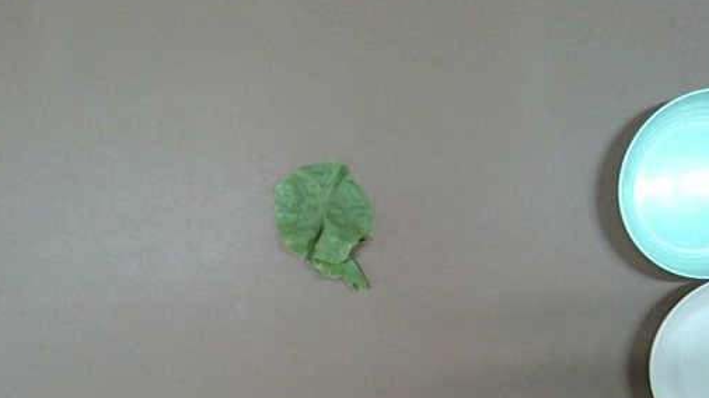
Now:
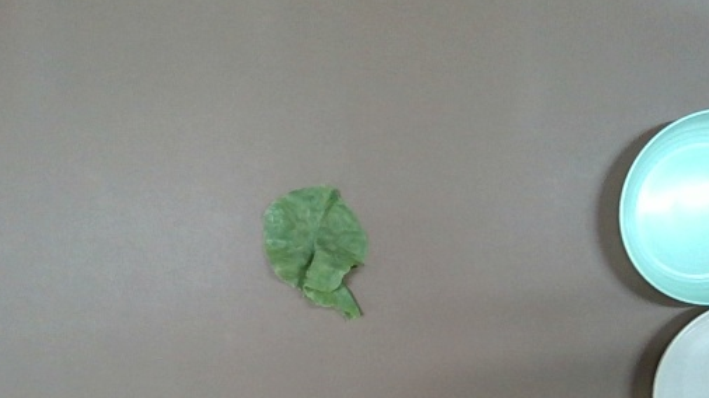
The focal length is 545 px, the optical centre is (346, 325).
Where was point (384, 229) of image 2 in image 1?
[391, 203]
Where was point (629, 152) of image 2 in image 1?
[629, 129]
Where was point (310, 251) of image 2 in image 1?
[319, 224]
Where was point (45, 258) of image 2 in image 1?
[64, 230]
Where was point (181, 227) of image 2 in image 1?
[195, 201]
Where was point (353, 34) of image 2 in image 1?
[363, 14]
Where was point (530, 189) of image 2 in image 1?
[532, 166]
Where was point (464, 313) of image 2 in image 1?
[467, 285]
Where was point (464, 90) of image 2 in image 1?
[469, 69]
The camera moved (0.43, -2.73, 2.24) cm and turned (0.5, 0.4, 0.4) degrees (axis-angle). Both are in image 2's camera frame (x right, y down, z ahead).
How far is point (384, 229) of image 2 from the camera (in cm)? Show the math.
Same point in image 1: (391, 203)
Lens distortion: small
With the camera's turn undone = (391, 203) rotated by (-0.5, -0.4, -0.4) degrees = (386, 208)
Shift in y = 208 - 229 = -21 px
Pixels from centre = 208 - 325 = -117 px
Depth = (focal length · move down - pixels from centre · move ahead) / shift = (545 · (-2.73) - (-117) · 2.24) / (-21) = (-1487.85 - (-262.08)) / (-21) = -1225.77 / (-21) = 58.4 cm
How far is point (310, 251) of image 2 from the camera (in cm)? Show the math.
Same point in image 1: (319, 224)
Lens distortion: small
With the camera's turn undone = (319, 224) rotated by (-0.5, -0.4, -0.4) degrees = (315, 229)
Shift in y = 229 - 251 = -22 px
Pixels from centre = 229 - 325 = -96 px
Depth = (focal length · move down - pixels from centre · move ahead) / shift = (545 · (-2.73) - (-96) · 2.24) / (-22) = (-1487.85 - (-215.04)) / (-22) = -1272.81 / (-22) = 57.9 cm
